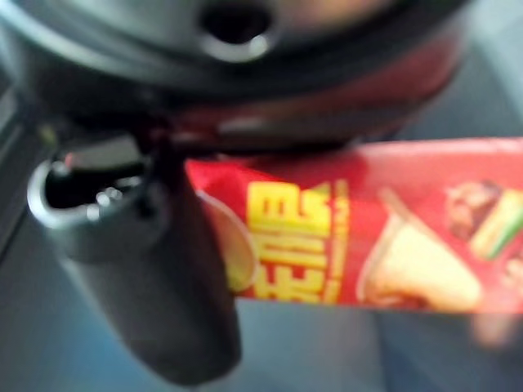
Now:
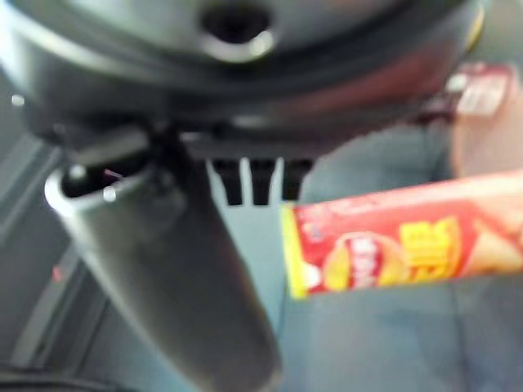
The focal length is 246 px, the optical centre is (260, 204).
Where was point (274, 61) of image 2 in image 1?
on the gripper
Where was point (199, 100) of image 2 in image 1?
on the gripper
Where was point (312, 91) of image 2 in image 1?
on the gripper
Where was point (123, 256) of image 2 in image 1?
on the gripper
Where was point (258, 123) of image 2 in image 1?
on the gripper
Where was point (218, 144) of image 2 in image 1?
on the gripper
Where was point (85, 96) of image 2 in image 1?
on the gripper
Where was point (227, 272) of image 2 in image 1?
on the gripper
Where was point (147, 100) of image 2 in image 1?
on the gripper
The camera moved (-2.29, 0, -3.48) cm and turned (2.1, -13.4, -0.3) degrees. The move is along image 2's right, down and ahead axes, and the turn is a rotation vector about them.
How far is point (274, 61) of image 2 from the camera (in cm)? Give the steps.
Same point in image 1: it moves with the camera, so can't triangulate
Depth by eye ≈ 4.6 cm
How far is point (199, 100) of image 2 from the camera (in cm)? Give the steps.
Same point in image 1: it moves with the camera, so can't triangulate
Depth by eye ≈ 4.7 cm
